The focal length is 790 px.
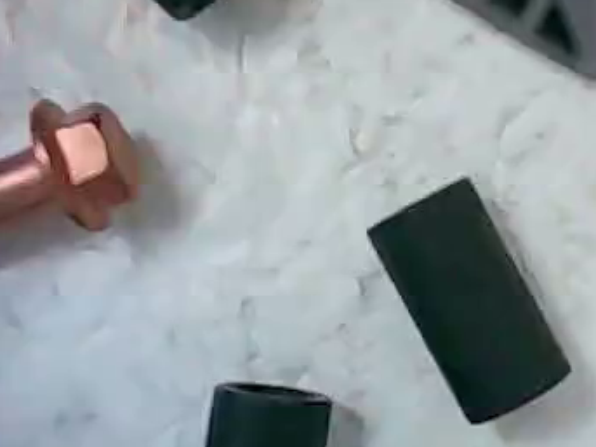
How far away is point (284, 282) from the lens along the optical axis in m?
0.249

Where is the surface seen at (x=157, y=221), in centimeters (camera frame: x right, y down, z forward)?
(-4.4, -0.1, 25.2)

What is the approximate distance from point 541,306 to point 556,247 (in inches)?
0.75

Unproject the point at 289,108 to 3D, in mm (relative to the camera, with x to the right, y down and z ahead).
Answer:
(-3, -36, 246)

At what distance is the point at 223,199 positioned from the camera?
25.0 centimetres

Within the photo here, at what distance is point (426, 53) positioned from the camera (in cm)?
24.1

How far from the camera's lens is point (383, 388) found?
0.247 meters

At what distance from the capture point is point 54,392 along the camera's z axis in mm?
257

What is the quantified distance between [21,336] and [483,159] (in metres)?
0.155

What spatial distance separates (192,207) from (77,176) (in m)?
0.036

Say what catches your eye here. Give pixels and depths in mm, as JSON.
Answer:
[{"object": "short black cylindrical sleeve", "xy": [468, 301], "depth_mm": 221}]

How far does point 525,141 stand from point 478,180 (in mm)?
19

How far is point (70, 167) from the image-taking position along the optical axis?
0.233 meters

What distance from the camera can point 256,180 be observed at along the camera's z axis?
0.248 meters

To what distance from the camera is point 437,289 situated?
222mm
